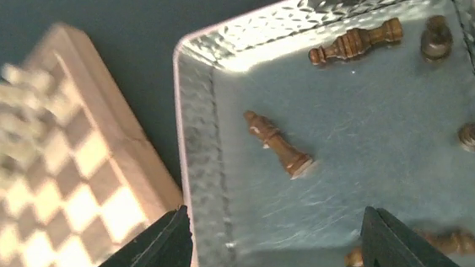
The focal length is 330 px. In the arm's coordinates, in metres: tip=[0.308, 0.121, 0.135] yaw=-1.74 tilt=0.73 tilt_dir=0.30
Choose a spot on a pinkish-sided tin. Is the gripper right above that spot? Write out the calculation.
Pinkish-sided tin: at (192, 162)
Going straight down, the gripper lands at: (348, 198)
Error right in the image ≈ -0.088 m
Error up in the image ≈ 0.022 m
Image right, in the arm's axes = (cos(yaw), sin(yaw)) = (cos(-1.74), sin(-1.74)) = (-0.168, -0.986)
Image up, in the arm's axes = (-sin(yaw), cos(yaw)) = (0.986, -0.168)
Move = error right × image right + error up × image up = -0.088 × (-0.168, -0.986) + 0.022 × (0.986, -0.168) = (0.036, 0.083) m
Goal = tip + move = (0.308, 0.121) + (0.036, 0.083) = (0.344, 0.204) m
Length of the move = √(0.036² + 0.083²) = 0.090 m
Lined up (within 0.02 m)? 0.090 ≥ 0.02, so no
